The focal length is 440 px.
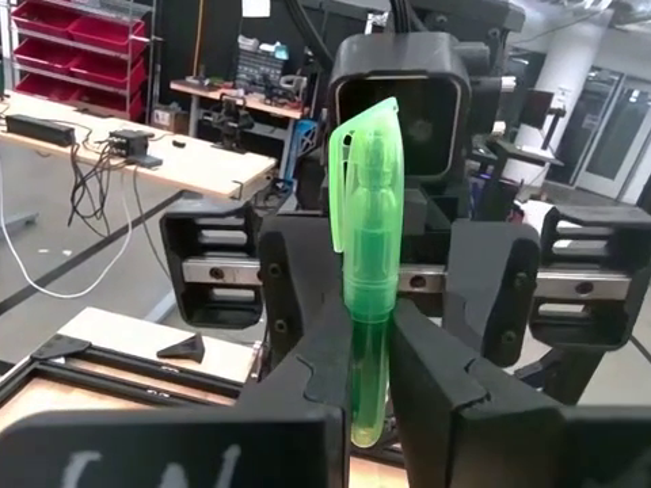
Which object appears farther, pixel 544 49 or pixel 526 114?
pixel 544 49

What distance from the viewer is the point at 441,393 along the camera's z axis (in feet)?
0.21

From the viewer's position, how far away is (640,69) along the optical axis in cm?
456.3

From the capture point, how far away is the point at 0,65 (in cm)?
240.2

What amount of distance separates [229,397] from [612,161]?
541.8 cm

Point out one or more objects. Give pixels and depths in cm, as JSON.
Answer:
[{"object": "translucent green plastic marker", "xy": [366, 271], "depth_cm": 9.4}]

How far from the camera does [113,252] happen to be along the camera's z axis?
106.96 inches

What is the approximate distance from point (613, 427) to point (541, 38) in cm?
542.4

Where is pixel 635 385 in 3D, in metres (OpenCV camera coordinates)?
(1.952, 0.893, 2.699)

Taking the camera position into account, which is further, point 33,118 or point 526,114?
point 526,114

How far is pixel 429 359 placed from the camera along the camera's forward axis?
0.239ft

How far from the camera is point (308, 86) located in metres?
4.66

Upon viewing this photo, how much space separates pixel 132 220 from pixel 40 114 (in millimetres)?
1074

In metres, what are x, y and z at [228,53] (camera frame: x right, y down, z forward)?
(-1.054, -2.074, 4.794)

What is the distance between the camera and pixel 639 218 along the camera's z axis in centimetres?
15.4

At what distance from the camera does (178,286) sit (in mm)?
186

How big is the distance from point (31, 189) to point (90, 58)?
209.7 cm
